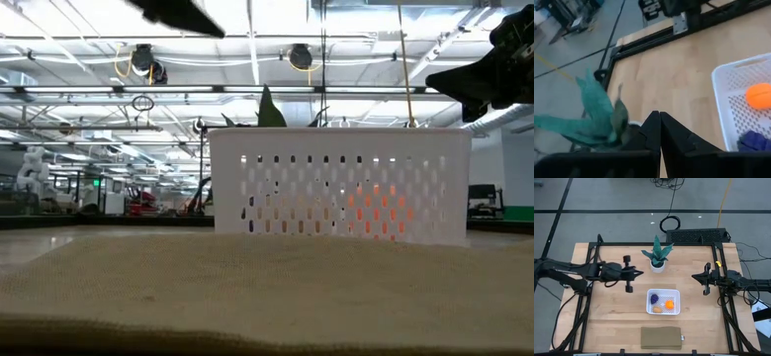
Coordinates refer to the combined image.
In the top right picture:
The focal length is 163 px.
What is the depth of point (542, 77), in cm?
325.9
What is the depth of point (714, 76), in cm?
33.9
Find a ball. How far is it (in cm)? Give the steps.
Pixel: (762, 95)
Edges: (762, 82), (762, 109)
Size in the image = 109 − 82 = 27 px
Actual size ≈ 4.9 cm
Depth = focal length × actual size / size in the image = 163 × 4.9 / 27 = 29.6 cm
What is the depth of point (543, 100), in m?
2.652
